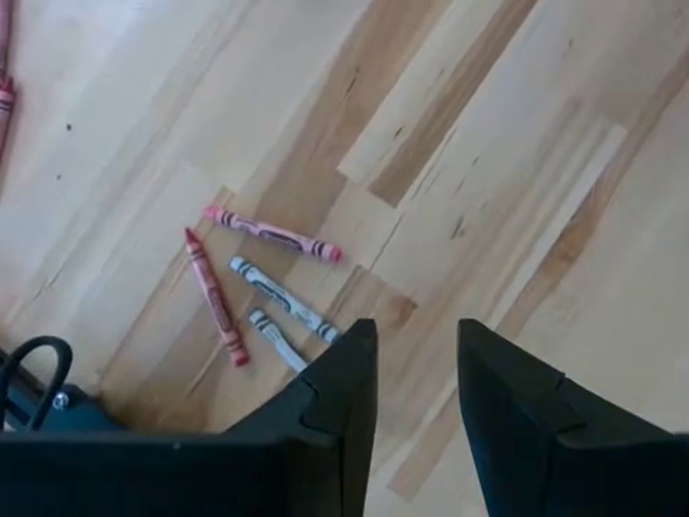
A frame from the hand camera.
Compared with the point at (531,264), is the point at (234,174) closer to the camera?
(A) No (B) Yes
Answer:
A
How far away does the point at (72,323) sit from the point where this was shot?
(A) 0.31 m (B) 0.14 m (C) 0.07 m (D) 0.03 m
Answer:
A
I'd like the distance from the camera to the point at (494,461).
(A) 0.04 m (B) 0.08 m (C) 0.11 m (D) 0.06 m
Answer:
B
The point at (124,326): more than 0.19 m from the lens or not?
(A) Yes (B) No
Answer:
A
